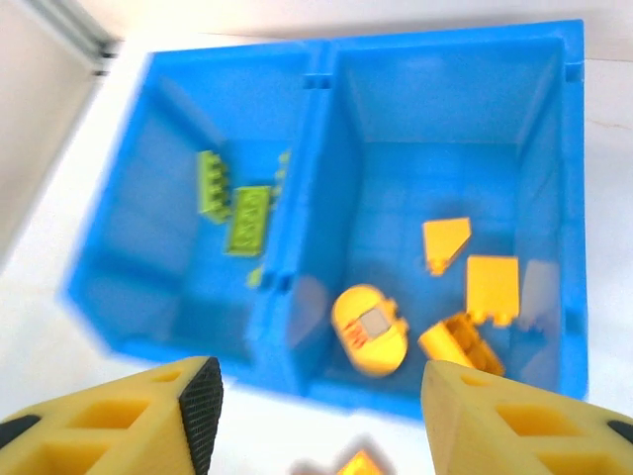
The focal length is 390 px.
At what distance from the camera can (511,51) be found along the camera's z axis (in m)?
0.24

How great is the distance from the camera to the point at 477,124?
0.993 feet

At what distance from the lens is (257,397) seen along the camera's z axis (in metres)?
0.31

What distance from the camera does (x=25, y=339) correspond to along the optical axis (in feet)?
1.31

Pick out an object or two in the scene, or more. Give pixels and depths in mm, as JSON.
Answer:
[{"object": "divider", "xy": [307, 197], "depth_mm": 233}]

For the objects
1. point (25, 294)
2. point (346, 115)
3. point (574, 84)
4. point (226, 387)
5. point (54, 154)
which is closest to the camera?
point (574, 84)

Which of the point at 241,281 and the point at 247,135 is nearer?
the point at 241,281

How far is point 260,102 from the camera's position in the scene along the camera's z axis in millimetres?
326

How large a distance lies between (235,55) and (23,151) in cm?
41.2

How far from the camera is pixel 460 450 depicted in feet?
0.23

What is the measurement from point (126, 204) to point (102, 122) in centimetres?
24.3

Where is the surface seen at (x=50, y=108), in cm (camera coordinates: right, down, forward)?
(-37.0, -18.1, 53.9)

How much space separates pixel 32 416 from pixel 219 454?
0.28 m

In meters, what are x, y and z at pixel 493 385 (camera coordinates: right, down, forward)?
(0.035, 0.029, 0.076)

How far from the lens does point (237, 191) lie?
1.187ft

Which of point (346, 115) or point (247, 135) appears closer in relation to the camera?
point (346, 115)

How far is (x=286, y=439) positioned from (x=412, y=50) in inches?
11.56

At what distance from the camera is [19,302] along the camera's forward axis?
41.8cm
